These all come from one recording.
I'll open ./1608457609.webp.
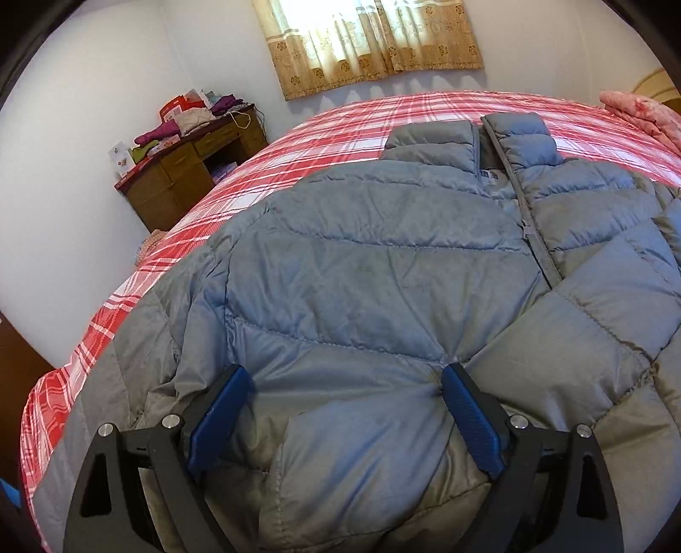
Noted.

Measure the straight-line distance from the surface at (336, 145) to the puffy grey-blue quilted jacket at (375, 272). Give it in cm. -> 40.4 centimeters
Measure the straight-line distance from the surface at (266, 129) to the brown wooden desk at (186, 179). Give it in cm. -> 105.0 centimeters
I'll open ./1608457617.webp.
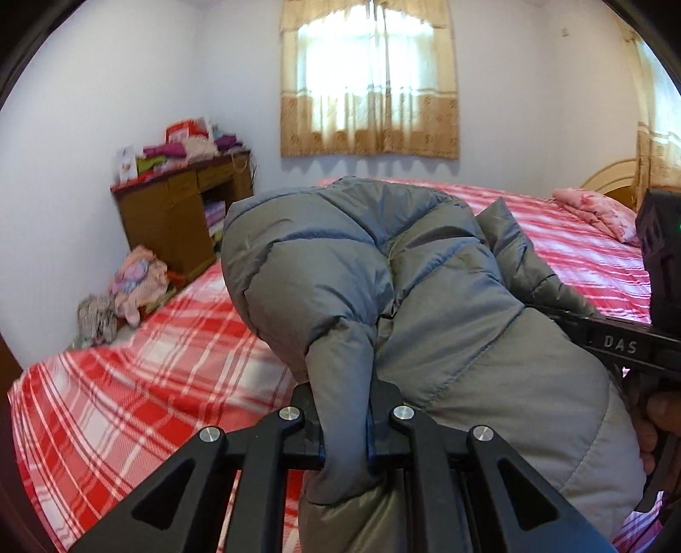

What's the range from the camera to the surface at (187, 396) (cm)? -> 23.7 centimeters
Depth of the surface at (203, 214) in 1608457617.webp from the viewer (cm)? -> 159.0 centimeters
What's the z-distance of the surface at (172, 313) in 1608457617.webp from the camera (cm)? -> 36.7 centimeters
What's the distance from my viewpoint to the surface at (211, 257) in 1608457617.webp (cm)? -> 172.6 centimeters
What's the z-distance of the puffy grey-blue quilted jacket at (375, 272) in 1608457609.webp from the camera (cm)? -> 11.9 centimeters
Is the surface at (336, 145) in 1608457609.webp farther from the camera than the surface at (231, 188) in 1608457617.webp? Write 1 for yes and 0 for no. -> 0
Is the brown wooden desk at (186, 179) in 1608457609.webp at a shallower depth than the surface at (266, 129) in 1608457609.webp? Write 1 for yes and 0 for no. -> 1
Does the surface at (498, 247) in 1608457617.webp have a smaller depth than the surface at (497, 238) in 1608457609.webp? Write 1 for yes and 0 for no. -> 0
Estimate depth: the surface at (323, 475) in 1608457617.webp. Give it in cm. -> 7.1 centimeters
